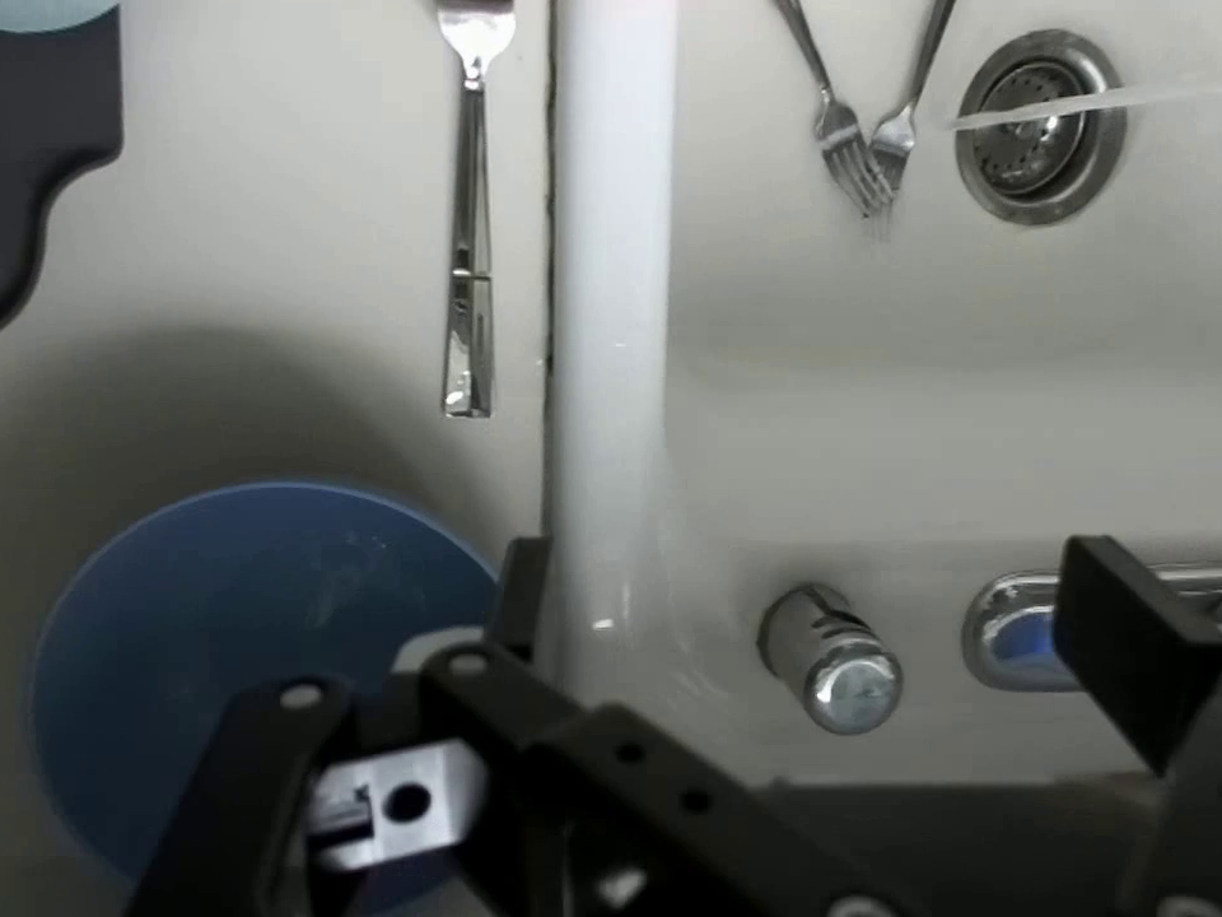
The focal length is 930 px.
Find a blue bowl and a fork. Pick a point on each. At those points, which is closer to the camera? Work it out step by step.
Blue bowl: at (273, 581), depth ~ 36.0 cm
Fork: at (838, 135), depth ~ 53.3 cm
Comparison: 36.0 < 53.3
Closer: blue bowl
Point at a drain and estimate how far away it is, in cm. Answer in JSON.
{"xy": [1036, 163], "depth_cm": 55.9}
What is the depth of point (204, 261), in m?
0.34
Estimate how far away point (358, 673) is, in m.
0.38
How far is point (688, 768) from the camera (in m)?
0.09
